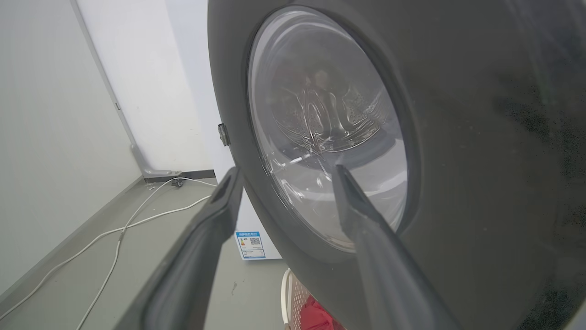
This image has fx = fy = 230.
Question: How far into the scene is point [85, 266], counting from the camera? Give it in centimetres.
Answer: 79.9

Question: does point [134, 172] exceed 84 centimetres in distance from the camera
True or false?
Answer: True.

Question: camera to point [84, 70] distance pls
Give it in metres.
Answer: 0.944

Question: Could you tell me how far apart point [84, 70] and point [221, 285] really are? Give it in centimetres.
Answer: 107.4

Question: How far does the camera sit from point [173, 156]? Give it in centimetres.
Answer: 123.4

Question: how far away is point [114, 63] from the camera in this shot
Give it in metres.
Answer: 1.015

